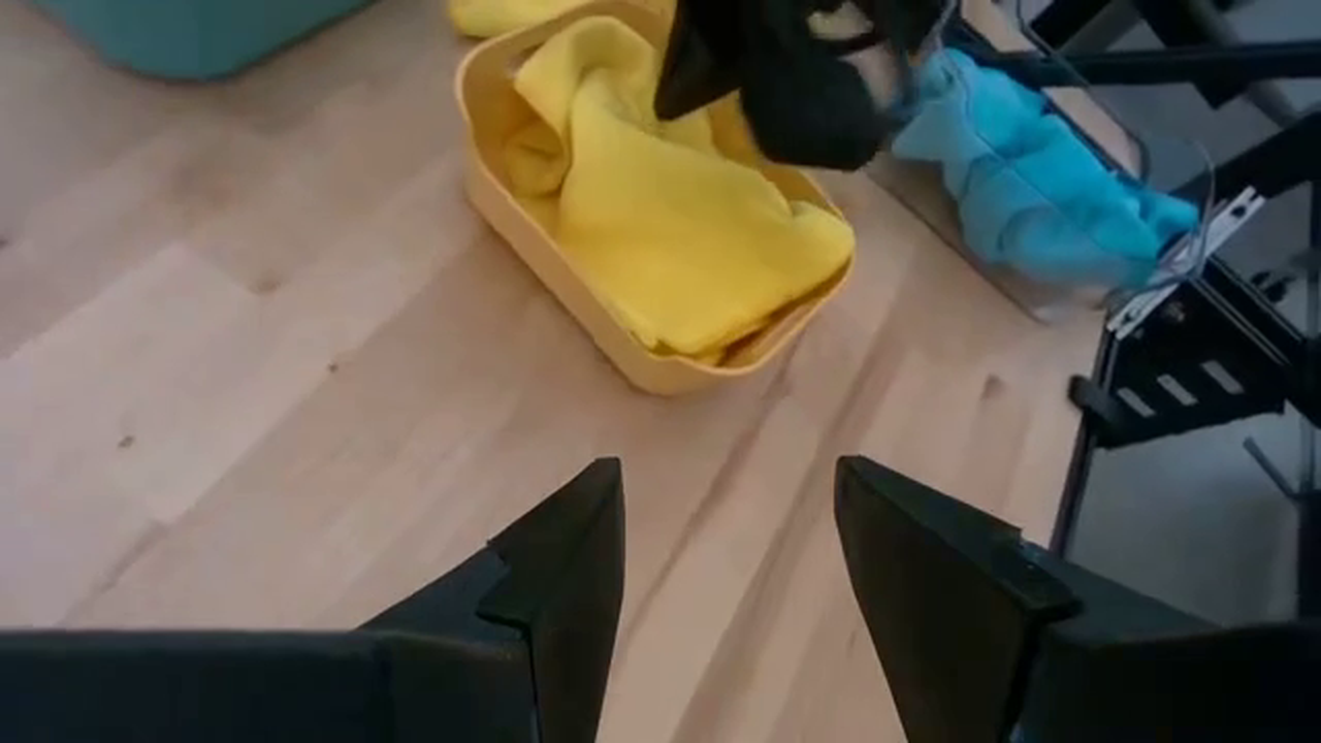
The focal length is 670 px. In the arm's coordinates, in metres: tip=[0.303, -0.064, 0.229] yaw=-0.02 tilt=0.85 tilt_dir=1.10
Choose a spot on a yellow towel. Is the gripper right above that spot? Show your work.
Yellow towel: pixel (661, 230)
Spot straight below the gripper: (461, 600)
Error right in the image ≈ 0.067 m
Error up in the image ≈ 0.178 m
Image right, in the arm's axes = (cos(yaw), sin(yaw)) = (cos(-0.02), sin(-0.02)) = (1.000, -0.020)
Image up, in the arm's axes = (-sin(yaw), cos(yaw)) = (0.020, 1.000)
Move = error right × image right + error up × image up = 0.067 × (1.000, -0.020) + 0.178 × (0.020, 1.000) = (0.071, 0.177) m
Goal = tip + move = (0.303, -0.064) + (0.071, 0.177) = (0.374, 0.113) m
Distance to move = √(0.071² + 0.177²) = 0.191 m
Lined up (within 0.02 m)? 0.191 ≥ 0.02, so no
